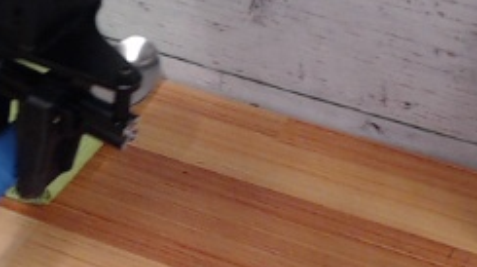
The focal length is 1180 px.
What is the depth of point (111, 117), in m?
0.417
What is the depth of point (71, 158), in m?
0.461
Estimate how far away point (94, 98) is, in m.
0.425
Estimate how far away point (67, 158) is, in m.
0.462
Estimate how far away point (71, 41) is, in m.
0.418
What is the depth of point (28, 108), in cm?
42.3
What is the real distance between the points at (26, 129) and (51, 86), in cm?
1.9
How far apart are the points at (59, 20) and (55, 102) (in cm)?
2.9
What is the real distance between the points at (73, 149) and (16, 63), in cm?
4.1
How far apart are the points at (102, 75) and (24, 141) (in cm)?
4.6
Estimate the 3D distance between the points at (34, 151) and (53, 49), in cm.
4.0
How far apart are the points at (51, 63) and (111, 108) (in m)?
0.026
